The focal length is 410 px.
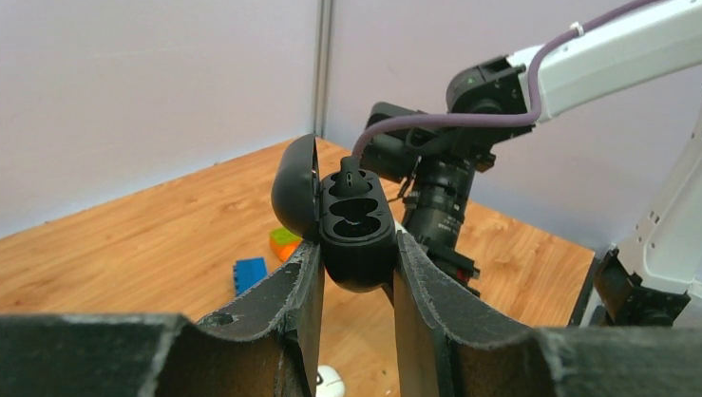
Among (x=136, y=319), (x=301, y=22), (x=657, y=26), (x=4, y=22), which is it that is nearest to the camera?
(x=136, y=319)

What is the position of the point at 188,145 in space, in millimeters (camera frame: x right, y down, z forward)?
(-321, -105, 821)

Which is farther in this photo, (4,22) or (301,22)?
(301,22)

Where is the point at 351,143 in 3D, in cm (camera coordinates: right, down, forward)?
(0.1, -14.1, 105.9)

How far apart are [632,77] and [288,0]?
73.1 cm

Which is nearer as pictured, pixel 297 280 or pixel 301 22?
pixel 297 280

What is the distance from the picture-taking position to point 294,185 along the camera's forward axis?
0.123 m

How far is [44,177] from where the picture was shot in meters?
0.641

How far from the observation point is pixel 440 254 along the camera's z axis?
36.1cm

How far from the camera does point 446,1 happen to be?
30.82 inches

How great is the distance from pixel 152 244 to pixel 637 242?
64.4 centimetres

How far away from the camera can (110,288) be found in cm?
54.6

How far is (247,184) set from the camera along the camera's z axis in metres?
0.810

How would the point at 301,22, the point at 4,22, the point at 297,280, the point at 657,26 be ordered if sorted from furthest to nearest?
1. the point at 301,22
2. the point at 4,22
3. the point at 657,26
4. the point at 297,280

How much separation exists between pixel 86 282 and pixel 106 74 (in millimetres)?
325

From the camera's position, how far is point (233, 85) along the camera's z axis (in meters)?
0.848

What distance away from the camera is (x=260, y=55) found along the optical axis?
2.868 ft

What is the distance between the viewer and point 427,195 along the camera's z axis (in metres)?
0.387

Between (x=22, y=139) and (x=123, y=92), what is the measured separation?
157 mm

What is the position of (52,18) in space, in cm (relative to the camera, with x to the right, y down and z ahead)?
(-41.3, -25.0, 57.4)

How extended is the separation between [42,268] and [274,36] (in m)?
0.597

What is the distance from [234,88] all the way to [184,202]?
0.882 ft

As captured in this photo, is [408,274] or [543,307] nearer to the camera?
[408,274]
